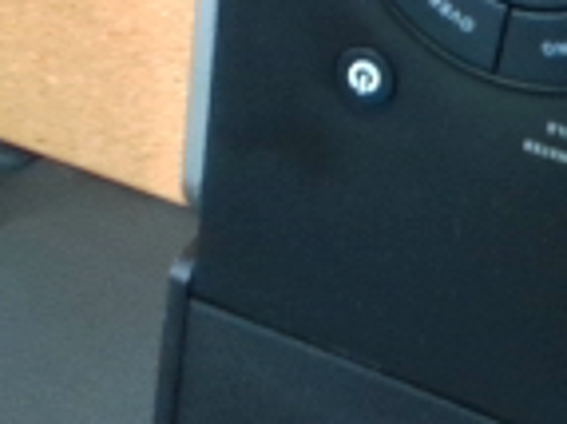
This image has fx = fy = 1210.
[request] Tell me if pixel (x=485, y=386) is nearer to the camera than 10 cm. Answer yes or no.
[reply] no
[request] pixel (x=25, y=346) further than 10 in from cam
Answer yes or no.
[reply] yes
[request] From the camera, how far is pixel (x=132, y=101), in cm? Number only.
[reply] 65.9
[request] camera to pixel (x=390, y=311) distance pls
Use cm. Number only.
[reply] 24.1
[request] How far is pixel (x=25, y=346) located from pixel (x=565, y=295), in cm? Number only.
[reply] 39.1
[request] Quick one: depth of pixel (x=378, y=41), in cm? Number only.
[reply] 21.3
